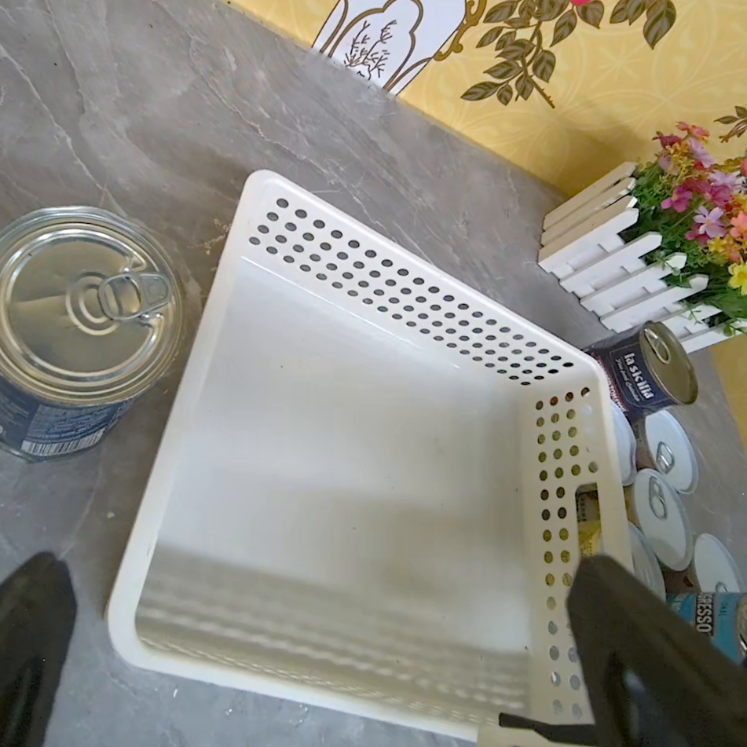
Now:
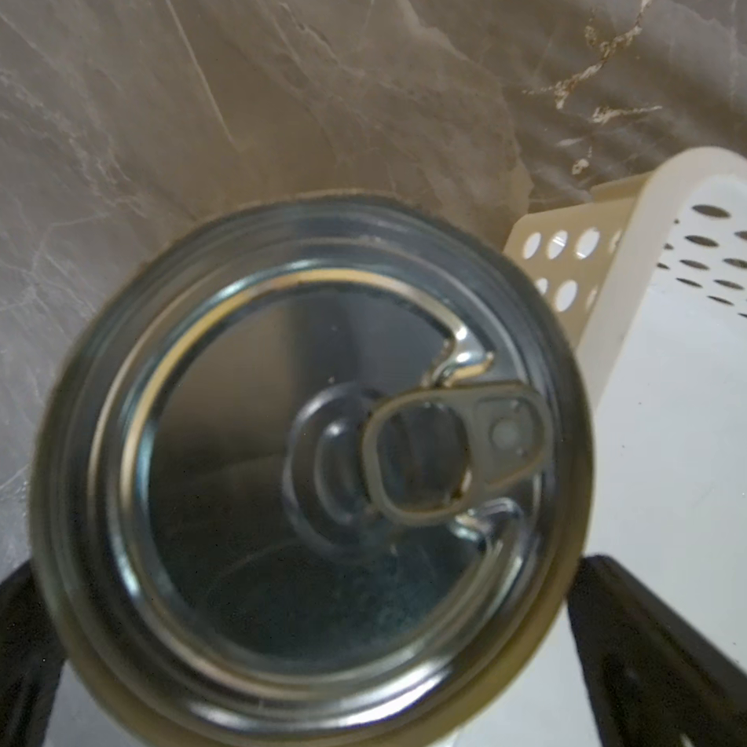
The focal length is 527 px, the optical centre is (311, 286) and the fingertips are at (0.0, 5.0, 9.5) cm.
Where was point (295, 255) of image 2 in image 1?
[66, 227]
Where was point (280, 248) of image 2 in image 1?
[60, 223]
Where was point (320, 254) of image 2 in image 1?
[75, 226]
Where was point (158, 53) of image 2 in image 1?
out of view
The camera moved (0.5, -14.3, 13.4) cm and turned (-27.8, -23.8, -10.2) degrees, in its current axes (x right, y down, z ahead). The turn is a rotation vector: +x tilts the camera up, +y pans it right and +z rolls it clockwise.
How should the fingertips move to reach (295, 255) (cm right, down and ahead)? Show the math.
Match in image 1: (66, 227)
Lens distortion: small
With the camera's turn undone = (66, 227) rotated by (27.8, 23.8, 10.2) degrees = (320, -82)
Parallax in y = -82 − 255 = -337 px
Pixels from centre = -82 − 286 = -368 px
Depth = (focal length × move down − pixels from centre × move ahead) / parallax = (527 × (-14.3) − (-368) × 13.4) / (-337) = (-7536.1 − (-4931.2)) / (-337) = -2604.9 / (-337) = 7.7 cm
Right of the camera = (x − centre x) × depth / focal length = (295 − 311) × 7.7 / 527 = -0.2 cm
Down from the camera = (y − centre y) × depth / focal length = (255 − 286) × 7.7 / 527 = -0.5 cm
From the fingertips = (right, down, depth) − fingertips = (-0.2, -0.5, 7.7) − (0.0, 5.0, 9.5) = (-0.2, -5.5, -1.8) cm
Between the fingers? no
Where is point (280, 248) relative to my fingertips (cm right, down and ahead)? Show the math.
Match in image 1: (60, 223)
Lens distortion: small
With the camera's turn undone = (60, 223) rotated by (27.8, 23.8, 10.2) degrees = (314, -87)
Parallax in y = -87 − 248 = -335 px
Pixels from centre = -87 − 286 = -373 px
Depth = (focal length × move down − pixels from centre × move ahead) / parallax = (527 × (-14.3) − (-373) × 13.4) / (-335) = (-7536.1 − (-4998.2)) / (-335) = -2537.9 / (-335) = 7.6 cm
Right of the camera = (x − centre x) × depth / focal length = (280 − 311) × 7.6 / 527 = -0.4 cm
Down from the camera = (y − centre y) × depth / focal length = (248 − 286) × 7.6 / 527 = -0.5 cm
From the fingertips = (right, down, depth) − fingertips = (-0.4, -0.5, 7.6) − (0.0, 5.0, 9.5) = (-0.4, -5.5, -1.9) cm
Between the fingers? no
